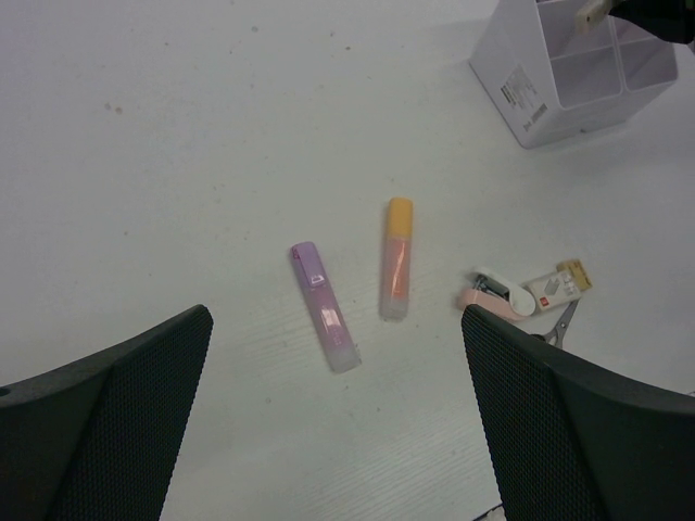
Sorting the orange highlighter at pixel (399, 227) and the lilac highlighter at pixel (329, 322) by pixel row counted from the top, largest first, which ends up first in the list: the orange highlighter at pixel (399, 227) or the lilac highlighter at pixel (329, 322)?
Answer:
The lilac highlighter
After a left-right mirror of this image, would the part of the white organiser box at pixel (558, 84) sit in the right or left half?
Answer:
Left
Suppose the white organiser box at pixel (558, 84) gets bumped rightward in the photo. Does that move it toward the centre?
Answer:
No
